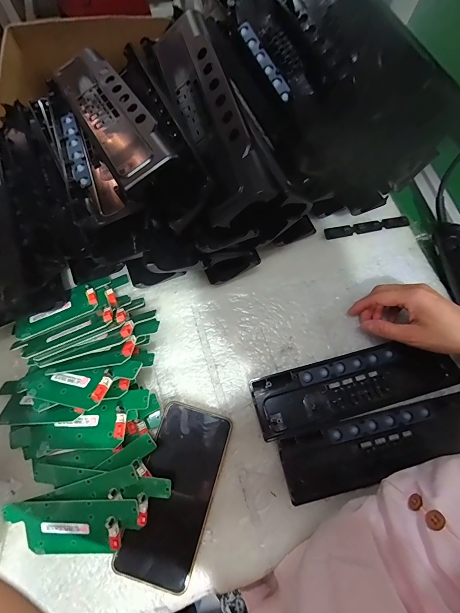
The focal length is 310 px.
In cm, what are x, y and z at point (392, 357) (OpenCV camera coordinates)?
(20.0, 6.3, 38.5)

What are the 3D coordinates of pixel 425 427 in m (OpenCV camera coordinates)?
(0.224, 0.139, 0.360)

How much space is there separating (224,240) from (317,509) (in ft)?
1.00

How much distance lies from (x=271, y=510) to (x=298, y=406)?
111mm

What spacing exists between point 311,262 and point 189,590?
389mm

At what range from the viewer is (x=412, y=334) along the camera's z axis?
341 mm

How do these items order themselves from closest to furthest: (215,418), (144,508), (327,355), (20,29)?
(144,508) < (215,418) < (327,355) < (20,29)

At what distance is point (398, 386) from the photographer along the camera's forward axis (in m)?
0.38

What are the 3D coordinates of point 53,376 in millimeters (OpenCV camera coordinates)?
(-178, 71, 316)

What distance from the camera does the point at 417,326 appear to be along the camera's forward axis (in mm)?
338

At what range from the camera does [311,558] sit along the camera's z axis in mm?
221

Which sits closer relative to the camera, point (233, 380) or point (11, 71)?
point (233, 380)

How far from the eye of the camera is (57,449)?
31.5 centimetres

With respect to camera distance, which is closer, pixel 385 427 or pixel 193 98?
pixel 193 98

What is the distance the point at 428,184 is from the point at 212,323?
0.40 metres

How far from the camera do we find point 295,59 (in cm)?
35.4

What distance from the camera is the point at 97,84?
13.95 inches

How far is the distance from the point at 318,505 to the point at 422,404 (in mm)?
167

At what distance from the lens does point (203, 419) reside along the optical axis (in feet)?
1.15

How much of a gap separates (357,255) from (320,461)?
265mm

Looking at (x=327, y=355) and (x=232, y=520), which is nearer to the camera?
(x=232, y=520)

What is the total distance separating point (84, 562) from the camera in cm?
31.2

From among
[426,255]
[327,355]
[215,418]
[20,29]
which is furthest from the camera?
[20,29]
